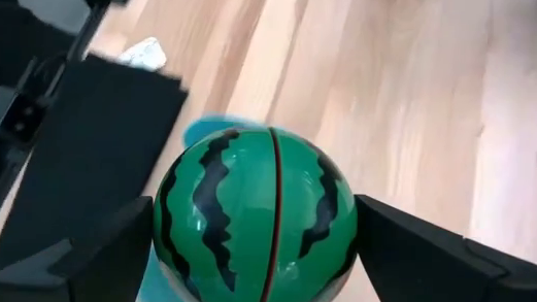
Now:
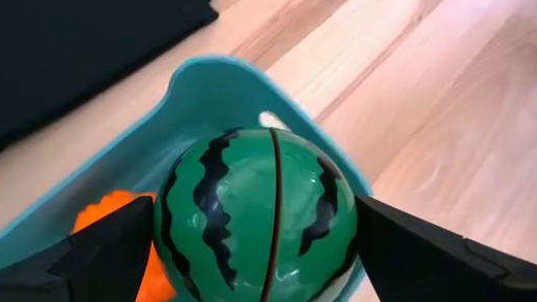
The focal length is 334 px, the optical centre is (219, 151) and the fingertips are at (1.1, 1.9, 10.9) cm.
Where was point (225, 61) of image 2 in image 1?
[201, 123]
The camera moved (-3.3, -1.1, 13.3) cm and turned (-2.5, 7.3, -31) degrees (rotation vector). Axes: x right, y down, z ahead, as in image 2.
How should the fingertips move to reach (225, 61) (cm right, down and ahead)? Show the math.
Same point in image 1: (201, 123)
Lens distortion: small
With the camera's turn undone = (201, 123) rotated by (2.5, -7.3, 31) degrees = (181, 92)
Disparity in x = 181 - 225 = -44 px
Pixels from centre = 181 - 219 = -38 px
Depth = (focal length * move right - pixels from centre * move ahead) / disparity = (334 * (-3.3) - (-38) * 13.3) / (-44) = (-1102.2 - (-505.4)) / (-44) = -596.8 / (-44) = 13.6 cm
Right of the camera = (x - centre x) * depth / focal length = (225 - 219) * 13.6 / 334 = 0.2 cm
Down from the camera = (y - centre y) * depth / focal length = (61 - 151) * 13.6 / 334 = -3.7 cm
Offset = (right, down, depth) - fingertips = (0.2, -3.7, 13.6) - (1.1, 1.9, 10.9) = (-0.9, -5.6, 2.7) cm
Would the fingertips close on that exact spot? no
